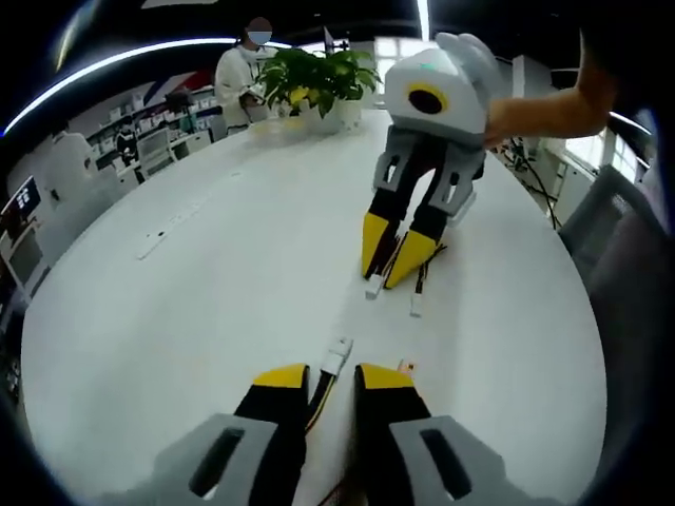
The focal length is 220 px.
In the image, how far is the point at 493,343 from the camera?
0.409ft

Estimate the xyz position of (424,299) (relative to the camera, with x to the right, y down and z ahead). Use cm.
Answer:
(6.7, 3.0, 16.0)

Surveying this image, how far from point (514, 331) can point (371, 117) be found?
1196 mm

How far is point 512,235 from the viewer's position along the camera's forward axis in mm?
214

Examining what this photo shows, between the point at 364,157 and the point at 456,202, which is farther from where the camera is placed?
the point at 364,157

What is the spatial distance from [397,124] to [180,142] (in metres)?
3.39

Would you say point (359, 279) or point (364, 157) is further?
point (364, 157)

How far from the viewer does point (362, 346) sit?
0.14 metres

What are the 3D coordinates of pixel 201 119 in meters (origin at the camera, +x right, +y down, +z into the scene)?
(-3.141, -3.284, 3.689)

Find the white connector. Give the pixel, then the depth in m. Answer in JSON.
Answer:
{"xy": [336, 355], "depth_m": 0.127}

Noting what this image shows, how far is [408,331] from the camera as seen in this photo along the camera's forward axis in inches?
5.56

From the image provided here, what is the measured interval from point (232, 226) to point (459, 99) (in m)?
0.27

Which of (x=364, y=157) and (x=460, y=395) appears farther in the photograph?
(x=364, y=157)

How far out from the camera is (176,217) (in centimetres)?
29.1

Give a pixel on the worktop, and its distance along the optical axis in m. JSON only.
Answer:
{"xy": [212, 295], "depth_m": 0.172}

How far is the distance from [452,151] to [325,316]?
0.527ft

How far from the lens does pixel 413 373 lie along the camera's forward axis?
0.12 meters

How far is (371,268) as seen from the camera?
0.17m

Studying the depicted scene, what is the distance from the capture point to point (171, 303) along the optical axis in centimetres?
16.6
